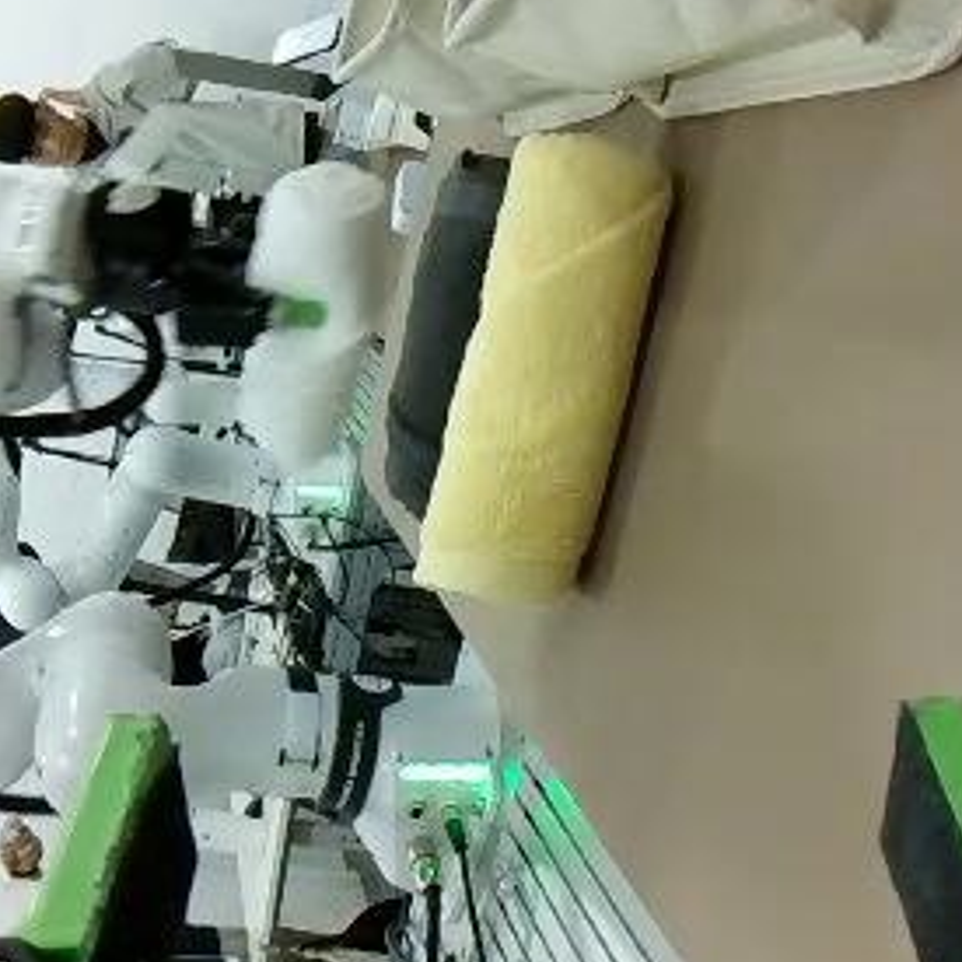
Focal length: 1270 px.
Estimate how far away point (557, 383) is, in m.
0.556
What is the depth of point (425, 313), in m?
0.723
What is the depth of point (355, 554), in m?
2.151
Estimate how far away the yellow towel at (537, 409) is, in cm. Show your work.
Physical size ≈ 21.1 cm
Endpoints: (489, 597), (606, 140)
Size in pixels = √((606 − 489)² + (597 − 140)²) = 472 px
Depth = focal length × physical size / size in pixels = 1270 × 21.1 / 472 = 56.8 cm
